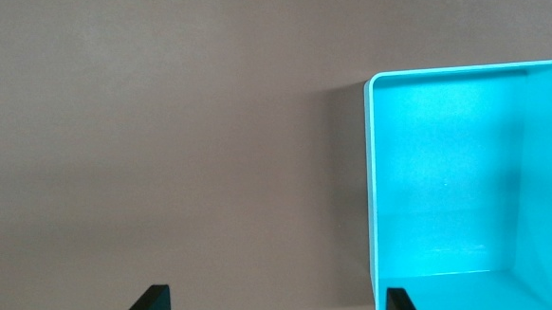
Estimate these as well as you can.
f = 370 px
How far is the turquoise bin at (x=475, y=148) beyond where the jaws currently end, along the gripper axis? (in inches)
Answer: 14.0 inches.
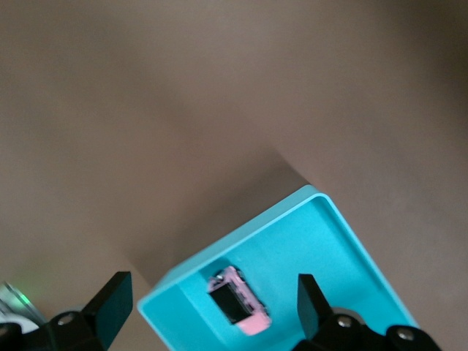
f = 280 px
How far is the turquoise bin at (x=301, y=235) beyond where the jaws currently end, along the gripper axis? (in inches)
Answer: 11.7 inches.
